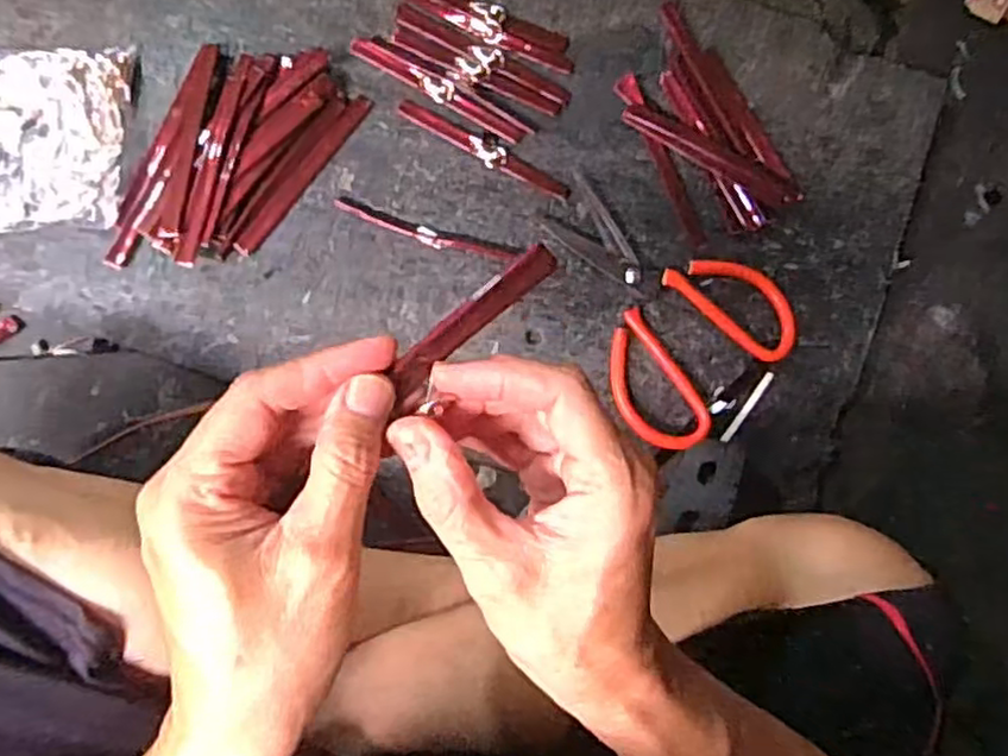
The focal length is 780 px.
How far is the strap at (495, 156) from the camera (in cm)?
59.8
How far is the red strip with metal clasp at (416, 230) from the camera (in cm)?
58.3
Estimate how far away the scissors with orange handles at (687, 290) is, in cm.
59.2
